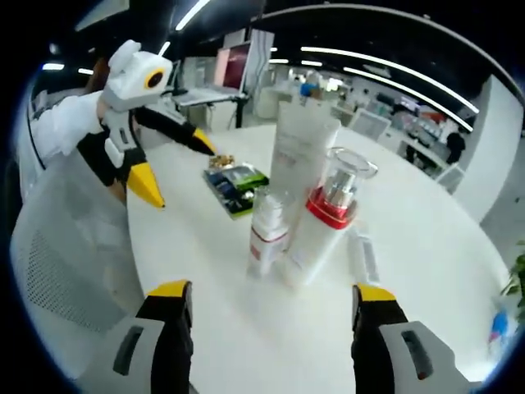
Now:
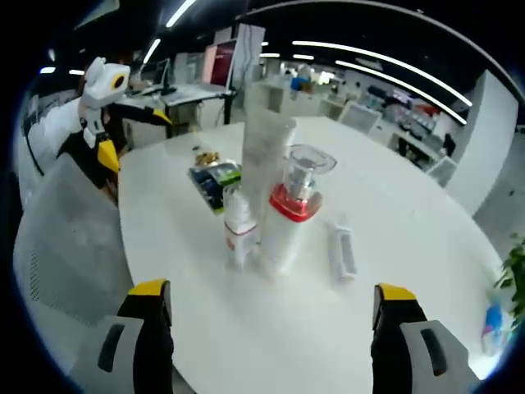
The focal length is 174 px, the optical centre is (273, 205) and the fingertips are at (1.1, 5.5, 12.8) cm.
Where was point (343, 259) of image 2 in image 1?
[366, 268]
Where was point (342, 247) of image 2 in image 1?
[365, 255]
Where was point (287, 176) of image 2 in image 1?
[327, 179]
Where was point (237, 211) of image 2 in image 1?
[269, 216]
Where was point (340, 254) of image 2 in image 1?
[362, 262]
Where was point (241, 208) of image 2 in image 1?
[273, 213]
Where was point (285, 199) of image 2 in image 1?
[324, 204]
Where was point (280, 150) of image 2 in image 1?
[319, 152]
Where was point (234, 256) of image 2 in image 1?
[258, 264]
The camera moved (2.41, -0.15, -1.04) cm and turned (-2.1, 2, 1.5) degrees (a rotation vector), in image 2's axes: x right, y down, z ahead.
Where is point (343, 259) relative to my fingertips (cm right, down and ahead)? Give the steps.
In image 1: (366, 268)
Lens distortion: too large to triangulate
Depth by eye ≈ 22.3 cm
Right of the camera ≈ 9.9 cm
Down from the camera ≈ 7.7 cm
From the fingertips = (right, down, depth) − fingertips = (9.9, 7.7, 22.3) − (1.1, 5.5, 12.8) = (8.8, 2.2, 9.5) cm
Between the fingers? no
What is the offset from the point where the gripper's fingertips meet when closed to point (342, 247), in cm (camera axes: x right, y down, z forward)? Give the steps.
In image 1: (365, 255)
Lens distortion: too large to triangulate
Depth by eye ≈ 23.9 cm
Right of the camera ≈ 10.3 cm
Down from the camera ≈ 6.3 cm
From the fingertips = (right, down, depth) − fingertips = (10.3, 6.3, 23.9) − (1.1, 5.5, 12.8) = (9.2, 0.8, 11.1) cm
Between the fingers? no
